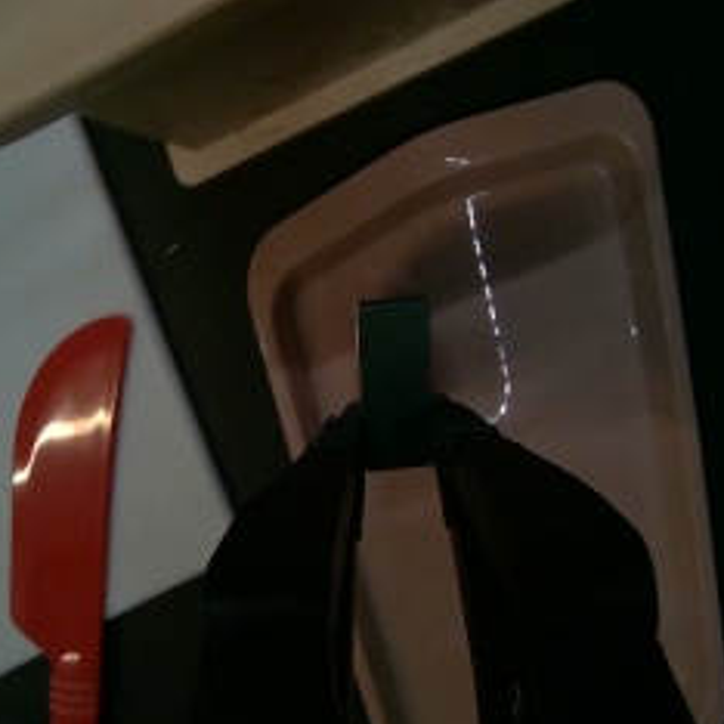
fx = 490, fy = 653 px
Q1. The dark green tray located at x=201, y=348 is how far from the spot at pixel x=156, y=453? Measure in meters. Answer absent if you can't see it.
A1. absent

Q2. Locate a pink tray and estimate the distance from the camera (meters). Answer absent if you can't see it.
A2. x=592, y=252, 0.177 m

Q3. Give a pixel on the red knife, and its distance along the optical axis in meters. Answer absent if you can't see it.
A3. x=69, y=468, 0.195 m

